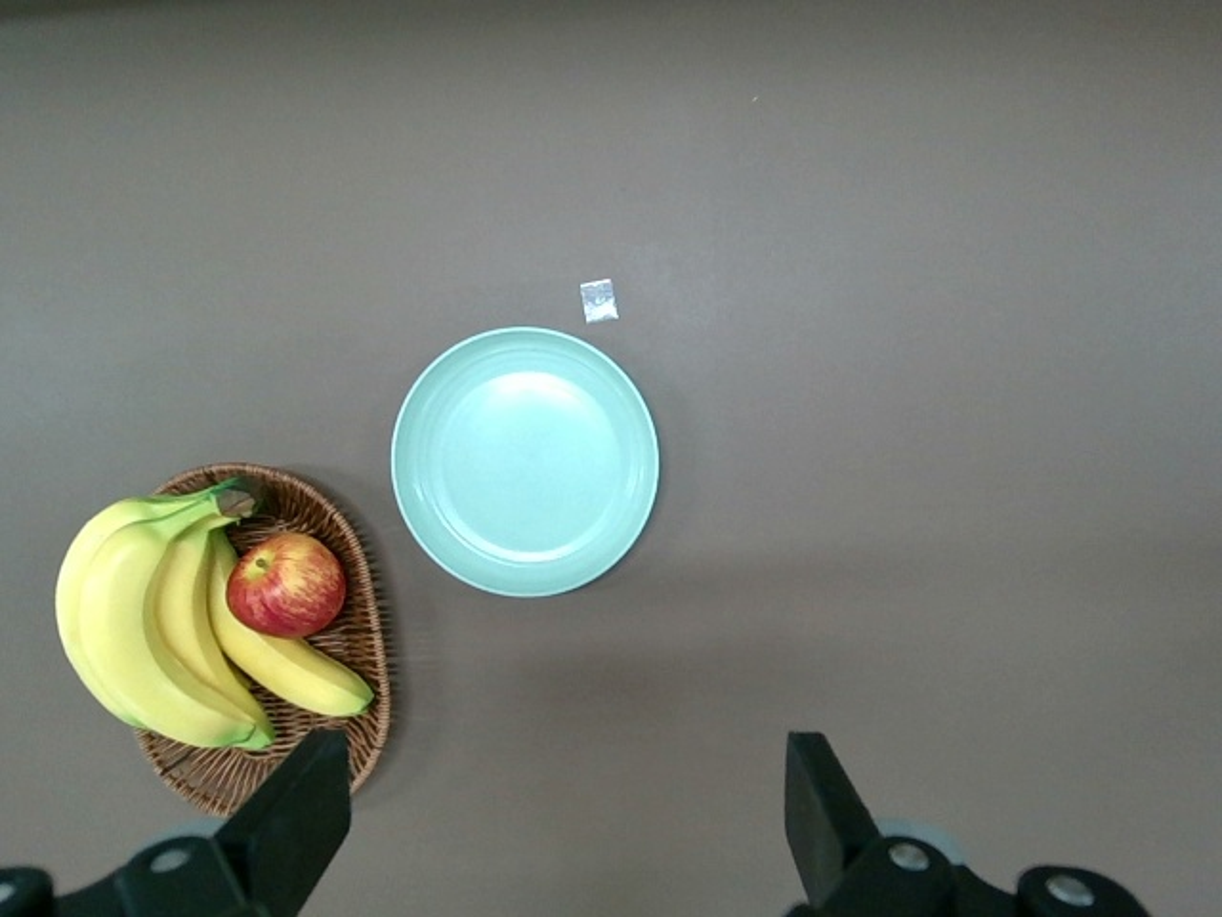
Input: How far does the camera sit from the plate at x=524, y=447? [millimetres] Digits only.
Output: 559
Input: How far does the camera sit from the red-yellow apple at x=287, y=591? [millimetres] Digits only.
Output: 513
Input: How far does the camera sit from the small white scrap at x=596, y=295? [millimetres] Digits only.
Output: 555
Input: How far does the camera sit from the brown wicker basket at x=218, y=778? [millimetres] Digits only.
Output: 586
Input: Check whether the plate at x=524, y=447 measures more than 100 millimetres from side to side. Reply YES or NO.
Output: YES
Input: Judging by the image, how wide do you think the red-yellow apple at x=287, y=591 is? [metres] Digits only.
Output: 0.074
